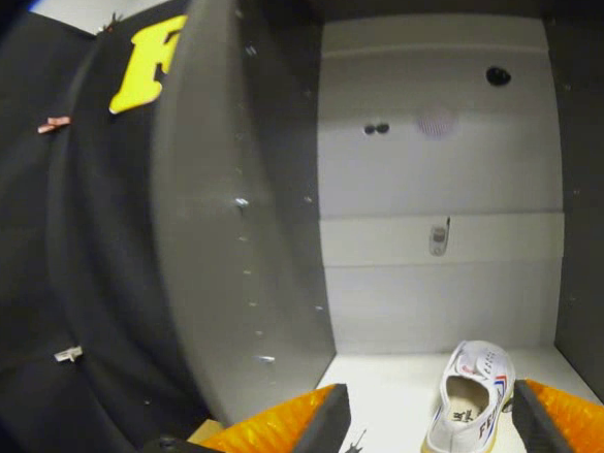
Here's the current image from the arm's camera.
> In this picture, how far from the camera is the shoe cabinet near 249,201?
29.4cm
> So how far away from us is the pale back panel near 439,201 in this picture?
40.4cm
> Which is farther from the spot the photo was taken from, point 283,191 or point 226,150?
Point 283,191
